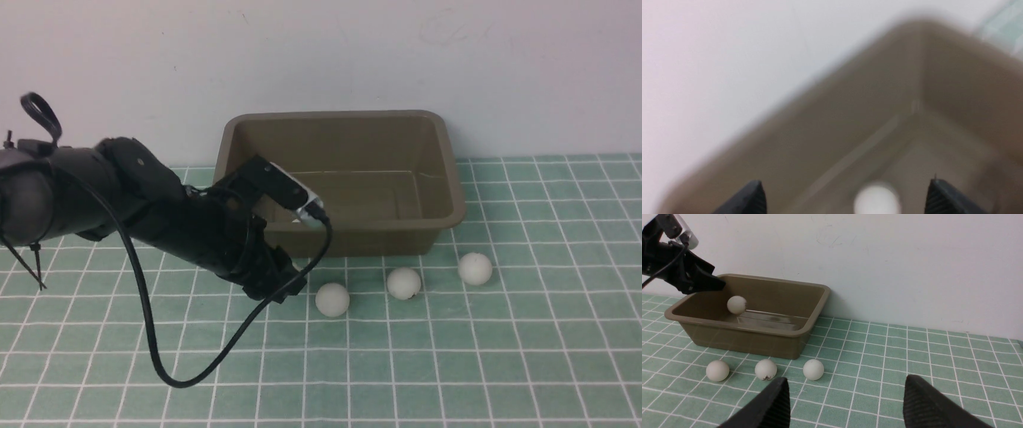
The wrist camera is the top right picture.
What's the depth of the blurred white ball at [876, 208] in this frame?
275 mm
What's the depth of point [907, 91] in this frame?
348 mm
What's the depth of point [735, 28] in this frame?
225 mm
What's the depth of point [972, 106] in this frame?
321 mm
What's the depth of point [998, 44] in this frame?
281 mm
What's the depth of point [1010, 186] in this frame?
269 mm
